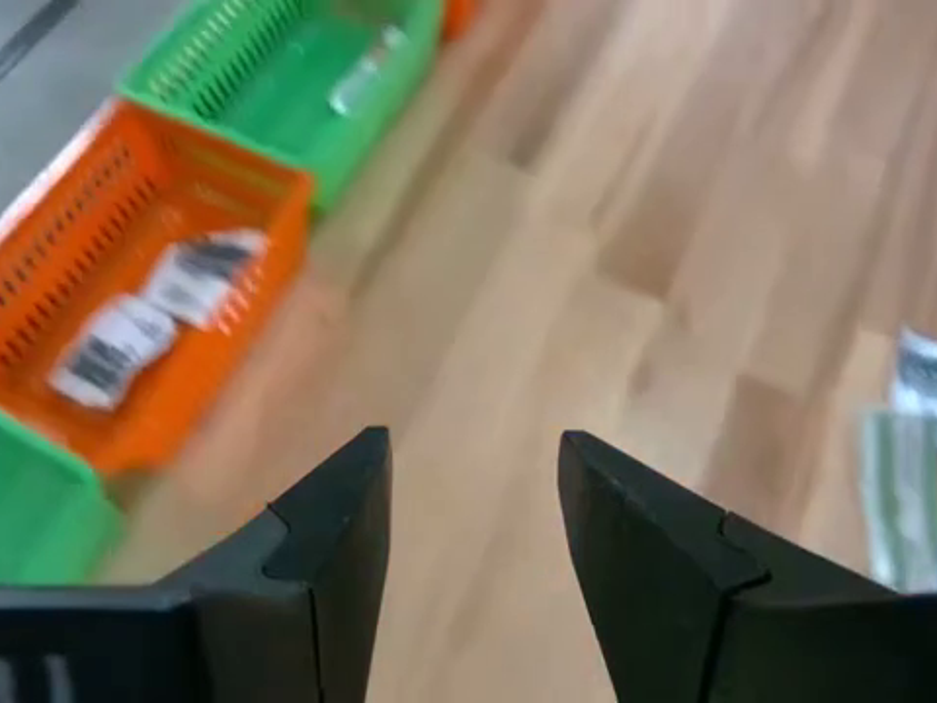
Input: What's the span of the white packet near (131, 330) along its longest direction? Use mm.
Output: 57 mm
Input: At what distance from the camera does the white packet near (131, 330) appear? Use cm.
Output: 30.4 cm
